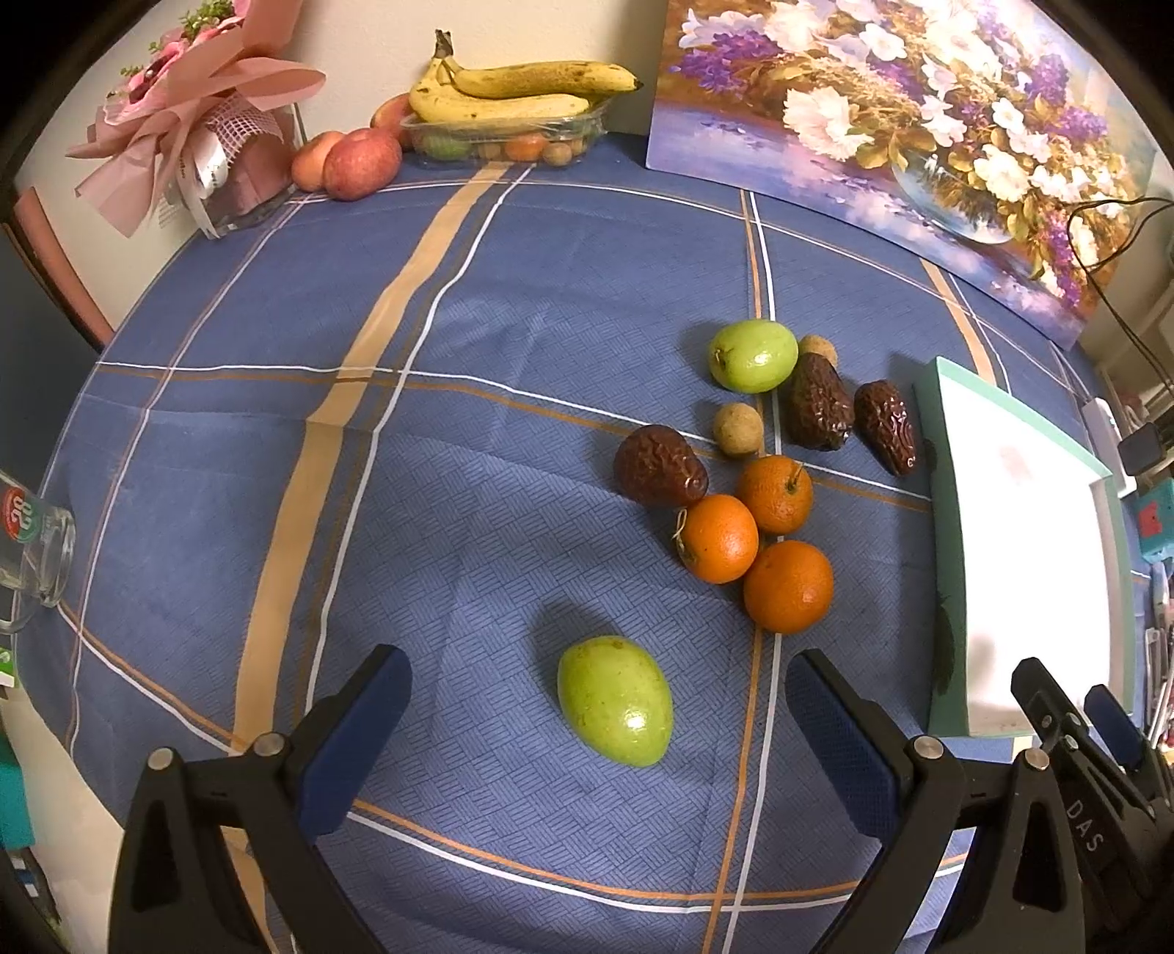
Operator: If you average the pixel positions of the dark wrinkly brown fruit seen at (658, 468) and the peach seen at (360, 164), is the result to the left or right of the peach?
Robot: right
Operator: A crop window starts centred on the image; to bring it closer to the peach, should it slide left or right?
Robot: left
Operator: With a depth crop keeping only points closer than some threshold, which of the peach or the dark wrinkly brown fruit seen at (658, 468) could be kept while the other is removed?
Robot: the dark wrinkly brown fruit
